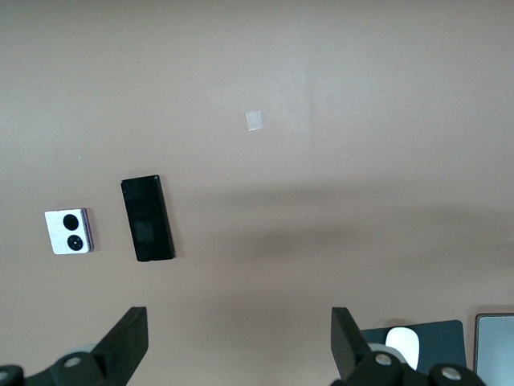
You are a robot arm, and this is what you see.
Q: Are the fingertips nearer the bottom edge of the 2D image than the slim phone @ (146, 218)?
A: yes
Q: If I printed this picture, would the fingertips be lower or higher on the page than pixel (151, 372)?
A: higher
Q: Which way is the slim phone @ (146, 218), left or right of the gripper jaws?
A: left
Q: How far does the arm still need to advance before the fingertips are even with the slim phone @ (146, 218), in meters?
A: 0.402
